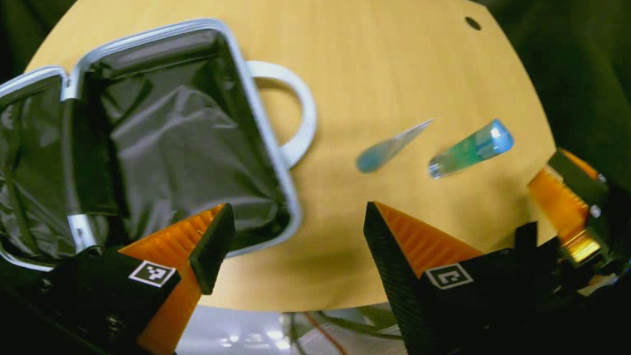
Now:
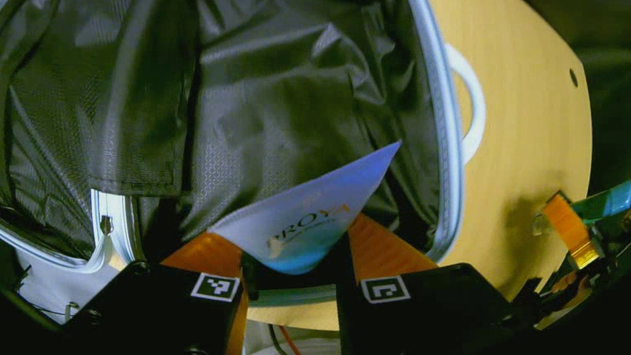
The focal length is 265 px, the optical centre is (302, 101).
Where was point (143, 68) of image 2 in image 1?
[78, 148]
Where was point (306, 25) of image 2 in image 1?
[168, 91]
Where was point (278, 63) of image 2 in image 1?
[158, 122]
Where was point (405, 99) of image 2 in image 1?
[242, 119]
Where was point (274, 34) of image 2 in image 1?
[151, 104]
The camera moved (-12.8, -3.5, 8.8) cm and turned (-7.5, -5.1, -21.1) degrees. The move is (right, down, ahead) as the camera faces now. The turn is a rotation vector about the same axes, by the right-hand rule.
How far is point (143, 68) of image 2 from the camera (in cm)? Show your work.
Match in image 1: (78, 148)
Lens distortion: too large to triangulate
Estimated depth: about 14.2 cm
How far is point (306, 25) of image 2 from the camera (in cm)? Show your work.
Match in image 1: (168, 91)
Lens distortion: too large to triangulate
Estimated depth: about 24.3 cm
